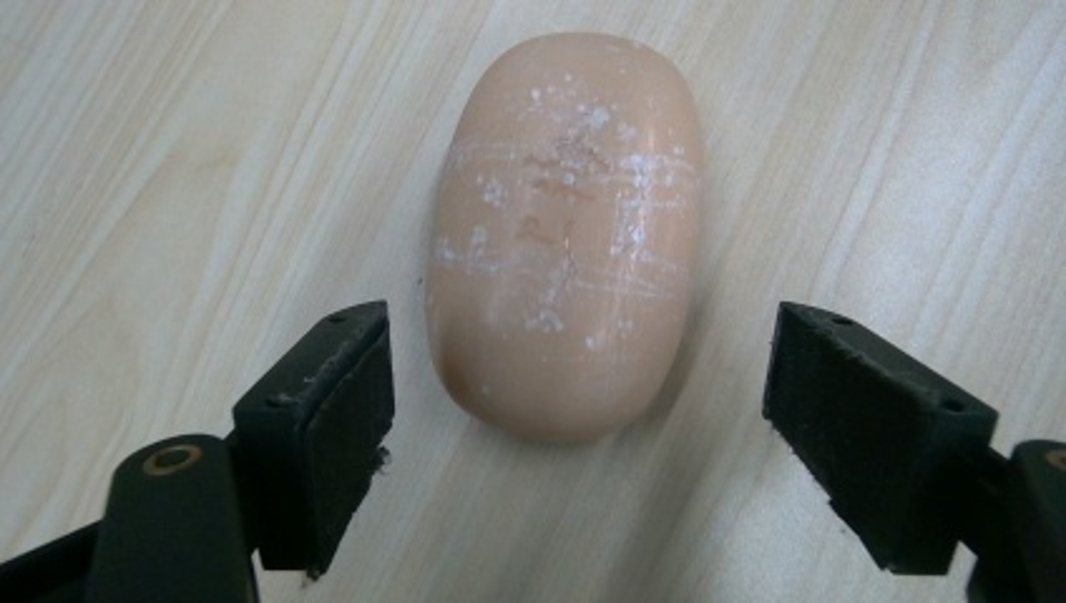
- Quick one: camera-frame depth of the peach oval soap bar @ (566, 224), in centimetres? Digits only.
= 11
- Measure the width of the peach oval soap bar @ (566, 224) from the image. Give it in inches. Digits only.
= 2
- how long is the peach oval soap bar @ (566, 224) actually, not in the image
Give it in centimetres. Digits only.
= 9
